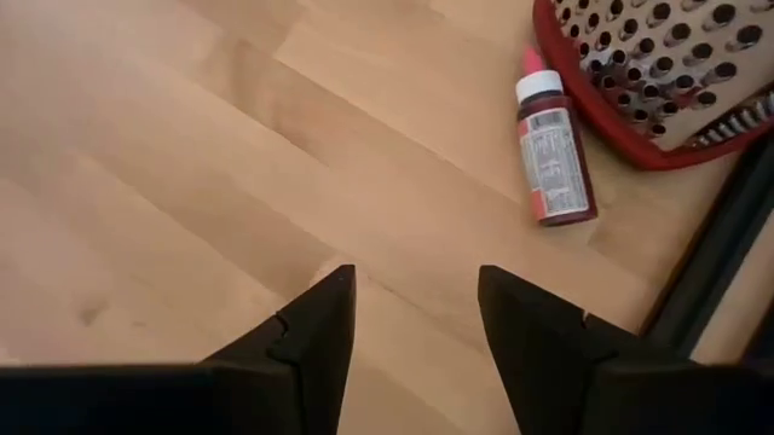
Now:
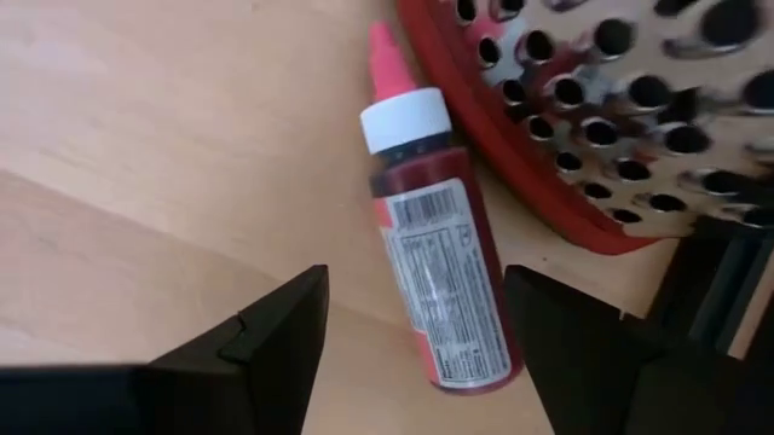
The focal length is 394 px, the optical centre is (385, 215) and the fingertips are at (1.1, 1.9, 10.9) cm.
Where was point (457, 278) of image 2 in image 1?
[560, 154]
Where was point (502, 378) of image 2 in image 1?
[583, 211]
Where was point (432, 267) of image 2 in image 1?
[547, 149]
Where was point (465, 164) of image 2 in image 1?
[569, 104]
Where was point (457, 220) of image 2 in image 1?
[563, 127]
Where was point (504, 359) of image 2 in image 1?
[584, 201]
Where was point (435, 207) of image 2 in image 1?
[551, 119]
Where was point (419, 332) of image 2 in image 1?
[535, 191]
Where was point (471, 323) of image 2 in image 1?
[566, 177]
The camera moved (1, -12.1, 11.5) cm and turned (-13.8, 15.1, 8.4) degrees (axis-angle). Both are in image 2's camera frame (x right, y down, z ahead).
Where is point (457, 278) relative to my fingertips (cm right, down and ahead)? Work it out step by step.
In image 1: (560, 154)
Lens distortion: small
With the camera's turn undone = (560, 154) rotated by (13.8, -15.1, -8.4) degrees = (437, 42)
Shift in y = 42 − 278 = -236 px
Pixels from centre = 42 − 215 = -173 px
Depth = (focal length × move down − pixels from centre × move ahead) / shift = (394 × (-12.1) − (-173) × 11.5) / (-236) = (-4767.4 − (-1989.5)) / (-236) = -2777.9 / (-236) = 11.8 cm
Right of the camera = (x − centre x) × depth / focal length = (457 − 385) × 11.8 / 394 = 2.2 cm
Down from the camera = (y − centre y) × depth / focal length = (278 − 215) × 11.8 / 394 = 1.9 cm
Offset = (right, down, depth) − fingertips = (2.2, 1.9, 11.8) − (1.1, 1.9, 10.9) = (1.1, 0.0, 0.9) cm
If I closed now, would that point be between the fingertips? maybe
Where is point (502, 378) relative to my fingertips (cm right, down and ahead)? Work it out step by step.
In image 1: (583, 211)
Lens distortion: small
With the camera's turn undone = (583, 211) rotated by (13.8, -15.1, -8.4) degrees = (461, 98)
Shift in y = 98 − 378 = -280 px
Pixels from centre = 98 − 215 = -117 px
Depth = (focal length × move down − pixels from centre × move ahead) / shift = (394 × (-12.1) − (-117) × 11.5) / (-280) = (-4767.4 − (-1345.5)) / (-280) = -3421.9 / (-280) = 12.2 cm
Right of the camera = (x − centre x) × depth / focal length = (502 − 385) × 12.2 / 394 = 3.6 cm
Down from the camera = (y − centre y) × depth / focal length = (378 − 215) × 12.2 / 394 = 5.0 cm
Offset = (right, down, depth) − fingertips = (3.6, 5.0, 12.2) − (1.1, 1.9, 10.9) = (2.5, 3.1, 1.3) cm
If I closed now, would that point be between the fingertips? no
